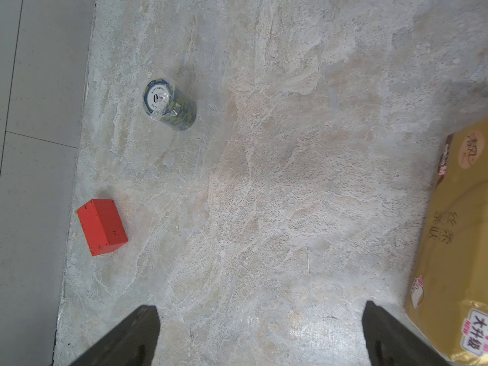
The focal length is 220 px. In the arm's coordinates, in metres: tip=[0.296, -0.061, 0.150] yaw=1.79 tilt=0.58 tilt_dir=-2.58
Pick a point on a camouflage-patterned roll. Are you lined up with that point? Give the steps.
Camouflage-patterned roll: at (169, 103)
Spot straight below the gripper: (291, 249)
Gap right in the image ≈ -0.116 m
Gap up in the image ≈ 0.140 m
Image right, in the arm's axes = (cos(yaw), sin(yaw)) = (cos(1.79), sin(1.79)) = (-0.217, 0.976)
Image up, in the arm's axes = (-sin(yaw), cos(yaw)) = (-0.976, -0.217)
Move = gap right × image right + gap up × image up = -0.116 × (-0.217, 0.976) + 0.140 × (-0.976, -0.217) = (-0.111, -0.144) m
Target = tip + move = (0.296, -0.061) + (-0.111, -0.144) = (0.185, -0.205) m
Distance to move = √((-0.111)² + (-0.144)²) = 0.182 m
Lined up (within 0.02 m)? 0.182 ≥ 0.02, so no
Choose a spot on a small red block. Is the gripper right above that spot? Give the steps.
Small red block: at (101, 227)
Spot straight below the gripper: (291, 249)
Gap right in the image ≈ -0.216 m
Gap up in the image ≈ 0.020 m
Image right, in the arm's axes = (cos(yaw), sin(yaw)) = (cos(1.79), sin(1.79)) = (-0.217, 0.976)
Image up, in the arm's axes = (-sin(yaw), cos(yaw)) = (-0.976, -0.217)
Move = gap right × image right + gap up × image up = -0.216 × (-0.217, 0.976) + 0.020 × (-0.976, -0.217) = (0.027, -0.215) m
Target = tip + move = (0.296, -0.061) + (0.027, -0.215) = (0.323, -0.276) m
Distance to move = √(0.027² + (-0.215)²) = 0.217 m
Lined up (within 0.02 m)? 0.217 ≥ 0.02, so no
